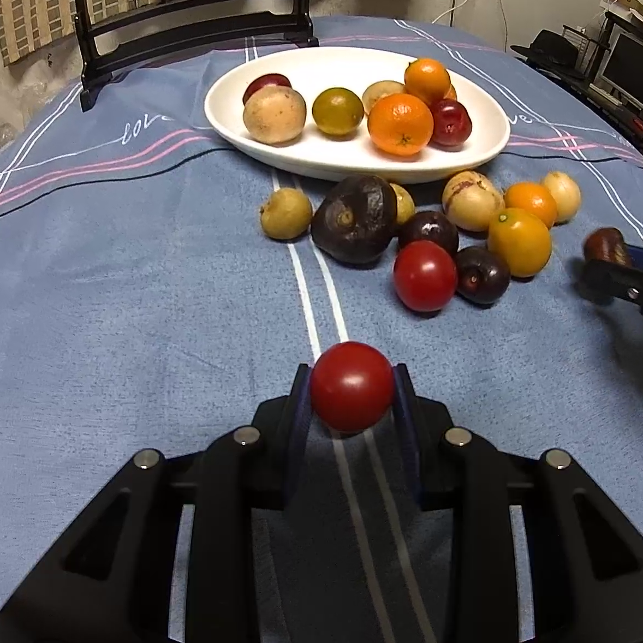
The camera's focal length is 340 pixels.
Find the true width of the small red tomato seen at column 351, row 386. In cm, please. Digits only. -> 2.8
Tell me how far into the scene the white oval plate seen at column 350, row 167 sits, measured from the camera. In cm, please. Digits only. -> 17.3
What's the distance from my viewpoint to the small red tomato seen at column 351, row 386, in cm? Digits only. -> 10.2
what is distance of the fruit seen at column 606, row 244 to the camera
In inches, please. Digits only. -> 6.1
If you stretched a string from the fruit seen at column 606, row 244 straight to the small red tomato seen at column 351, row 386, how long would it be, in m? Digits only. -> 0.170
